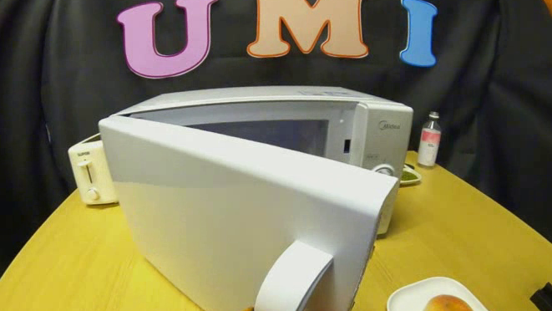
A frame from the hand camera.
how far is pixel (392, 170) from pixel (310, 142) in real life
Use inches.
Close to 5.3 inches.
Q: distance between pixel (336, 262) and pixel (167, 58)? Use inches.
I'd say 29.1 inches.
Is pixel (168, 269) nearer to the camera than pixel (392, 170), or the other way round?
Should be pixel (168, 269).
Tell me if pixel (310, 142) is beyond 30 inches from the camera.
no
